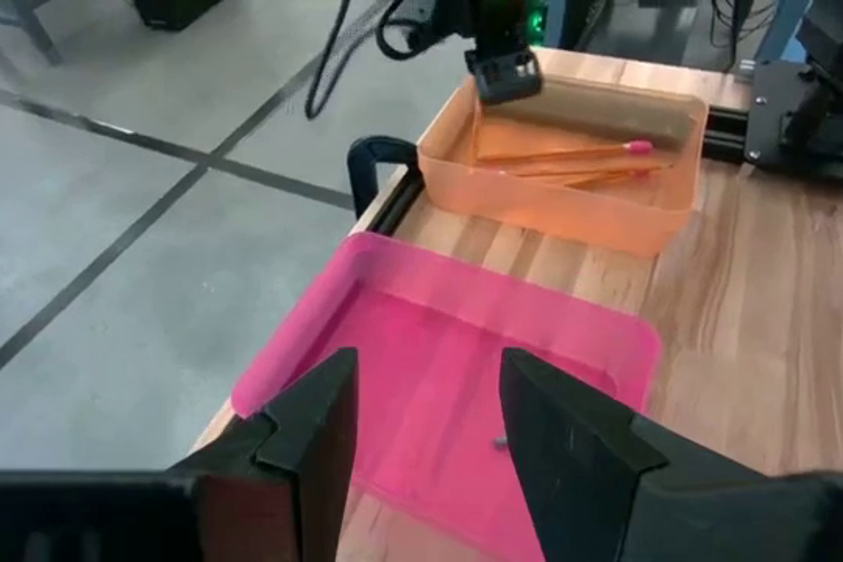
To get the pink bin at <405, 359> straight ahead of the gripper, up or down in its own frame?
down
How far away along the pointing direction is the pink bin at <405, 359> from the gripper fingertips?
about 289 millimetres
